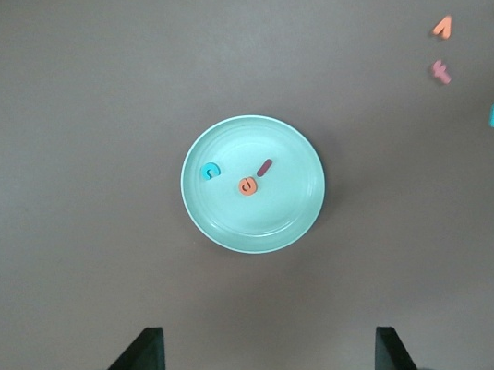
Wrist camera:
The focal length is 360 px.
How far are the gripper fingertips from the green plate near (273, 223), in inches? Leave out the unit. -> 14.4
